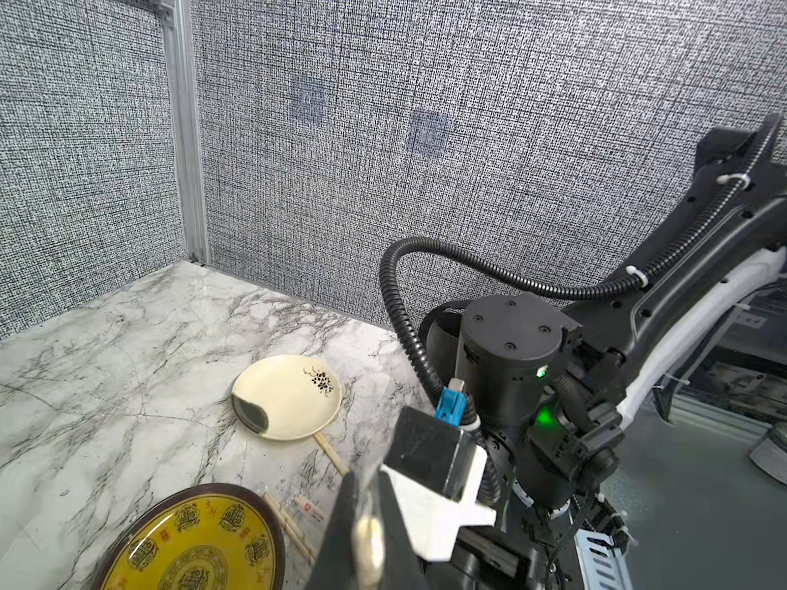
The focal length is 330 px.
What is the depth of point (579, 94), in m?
0.48
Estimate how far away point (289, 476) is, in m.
0.37
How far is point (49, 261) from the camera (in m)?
0.53
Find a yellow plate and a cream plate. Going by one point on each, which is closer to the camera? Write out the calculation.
Yellow plate: pixel (162, 560), depth ≈ 6.8 cm
Cream plate: pixel (287, 390), depth ≈ 47.1 cm
Compare the depths: 6.8 < 47.1
Answer: yellow plate
